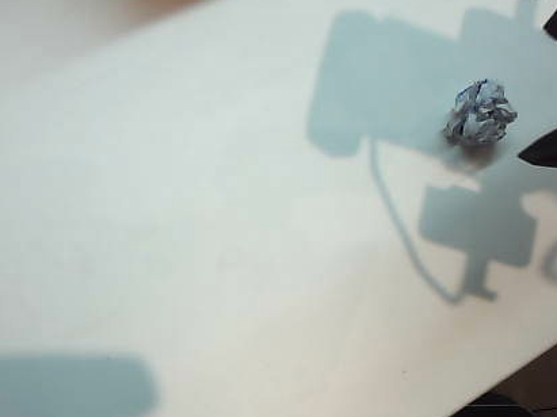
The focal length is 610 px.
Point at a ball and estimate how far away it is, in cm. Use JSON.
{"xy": [481, 111], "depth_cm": 32.8}
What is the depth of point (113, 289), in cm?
29.5
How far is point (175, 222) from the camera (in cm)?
30.6
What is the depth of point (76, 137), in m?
0.30
